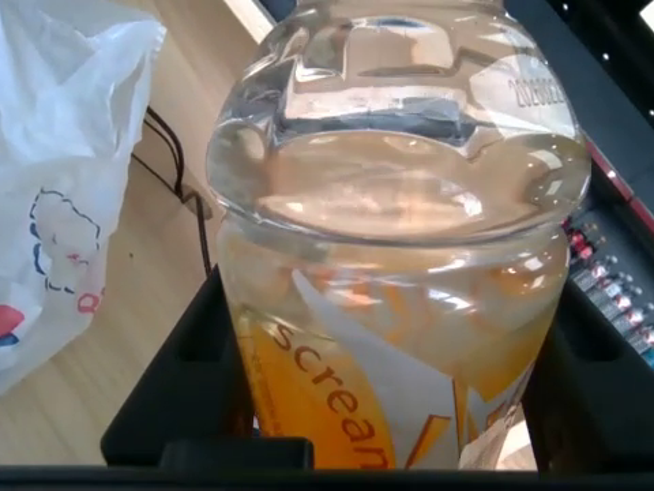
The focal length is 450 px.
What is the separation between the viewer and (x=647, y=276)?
5.560 ft

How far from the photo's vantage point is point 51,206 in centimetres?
19.0

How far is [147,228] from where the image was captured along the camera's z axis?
0.336 m

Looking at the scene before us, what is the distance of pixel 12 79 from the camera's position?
0.789 ft

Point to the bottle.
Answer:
[391,273]

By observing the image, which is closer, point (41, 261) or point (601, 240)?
point (41, 261)

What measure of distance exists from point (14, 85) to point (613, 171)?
1.796 metres

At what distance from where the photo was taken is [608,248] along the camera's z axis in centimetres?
170.8

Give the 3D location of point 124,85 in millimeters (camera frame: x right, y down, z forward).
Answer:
(-116, -92, 263)

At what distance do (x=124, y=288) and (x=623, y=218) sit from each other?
187.5cm

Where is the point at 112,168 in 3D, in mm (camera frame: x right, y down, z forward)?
(-105, -38, 226)

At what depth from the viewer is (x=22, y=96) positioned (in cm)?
24.0

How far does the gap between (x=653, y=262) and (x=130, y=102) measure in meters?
1.999

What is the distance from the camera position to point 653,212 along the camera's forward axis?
1635mm

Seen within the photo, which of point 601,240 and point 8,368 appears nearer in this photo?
point 8,368

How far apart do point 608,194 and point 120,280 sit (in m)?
1.819

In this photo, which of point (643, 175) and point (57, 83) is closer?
point (57, 83)

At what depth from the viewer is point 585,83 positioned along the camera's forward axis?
1.705 metres
